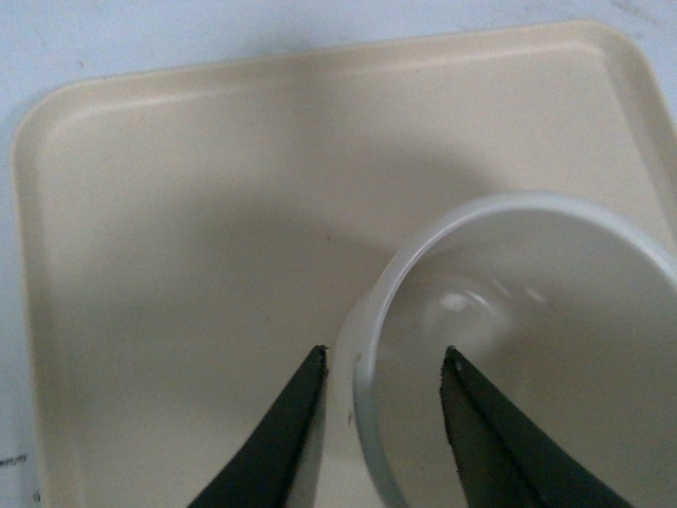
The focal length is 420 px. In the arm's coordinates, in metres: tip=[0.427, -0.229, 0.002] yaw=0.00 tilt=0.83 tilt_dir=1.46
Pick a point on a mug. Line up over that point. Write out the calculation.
Mug: pixel (530, 316)
Where the gripper would land: (375, 349)
Error right in the image ≈ 0.075 m
Error up in the image ≈ 0.019 m
Image right, in the arm's axes = (cos(yaw), sin(yaw)) = (cos(0.00), sin(0.00)) = (1.000, 0.000)
Image up, in the arm's axes = (-sin(yaw), cos(yaw)) = (0.000, 1.000)
Move = error right × image right + error up × image up = 0.075 × (1.000, 0.000) + 0.019 × (0.000, 1.000) = (0.075, 0.019) m
Target = tip + move = (0.427, -0.229) + (0.075, 0.019) = (0.502, -0.210) m
Length of the move = √(0.075² + 0.019²) = 0.077 m
Lined up already (within 0.02 m)? 0.077 ≥ 0.02, so no
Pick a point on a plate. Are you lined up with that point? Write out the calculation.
Plate: pixel (189, 212)
Where the gripper would land: (375, 349)
Error right in the image ≈ -0.063 m
Error up in the image ≈ 0.061 m
Image right, in the arm's axes = (cos(yaw), sin(yaw)) = (cos(0.00), sin(0.00)) = (1.000, 0.000)
Image up, in the arm's axes = (-sin(yaw), cos(yaw)) = (0.000, 1.000)
Move = error right × image right + error up × image up = -0.063 × (1.000, 0.000) + 0.061 × (0.000, 1.000) = (-0.063, 0.061) m
Target = tip + move = (0.427, -0.229) + (-0.063, 0.061) = (0.364, -0.168) m
Length of the move = √((-0.063)² + 0.061²) = 0.088 m
Lined up (within 0.02 m)? 0.088 ≥ 0.02, so no
